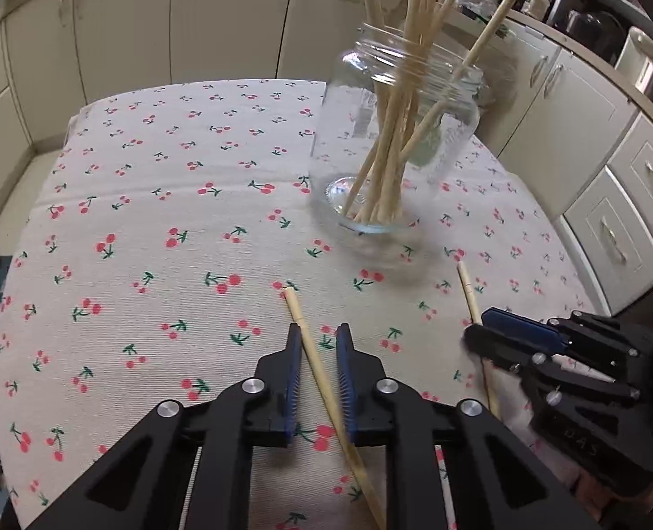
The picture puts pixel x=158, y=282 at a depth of 127 mm.
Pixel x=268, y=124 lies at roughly 229 mm from the camera.
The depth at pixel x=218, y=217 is 159 mm.
